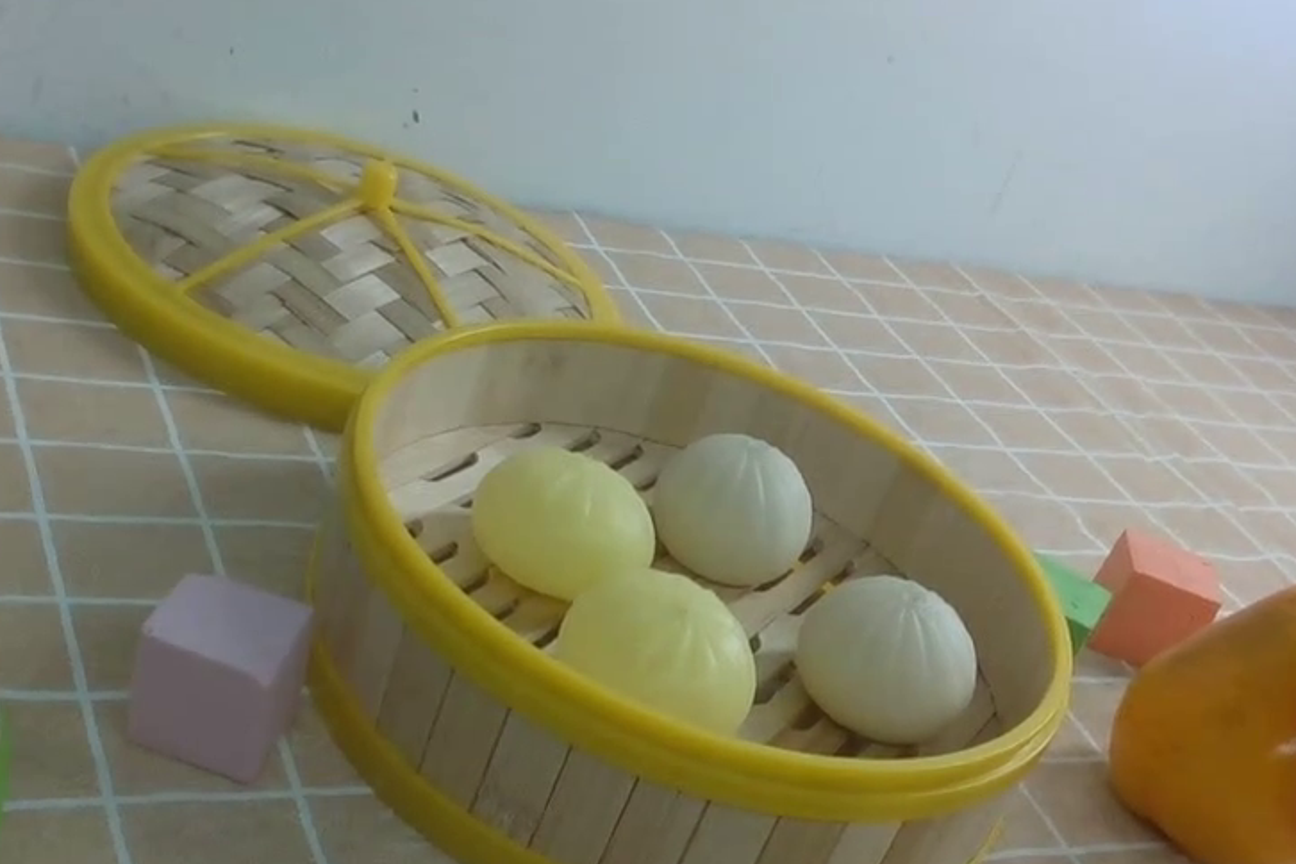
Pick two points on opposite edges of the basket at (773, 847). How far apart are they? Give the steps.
Physical size ≈ 19.3 cm
Edges: (329, 518), (1023, 775)
Apparent size = √((1023 - 329)² + (775 - 518)²) = 740 px
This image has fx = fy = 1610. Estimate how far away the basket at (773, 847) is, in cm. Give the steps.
Distance from the camera = focal length × physical size / apparent size = 1610 × 19.3 / 740 = 42.0 cm
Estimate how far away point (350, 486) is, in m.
0.43
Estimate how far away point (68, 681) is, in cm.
42.6
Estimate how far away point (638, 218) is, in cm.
80.3
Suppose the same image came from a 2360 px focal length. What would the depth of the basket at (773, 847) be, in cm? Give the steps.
Distance from the camera = focal length × physical size / apparent size = 2360 × 19.3 / 740 = 61.6 cm
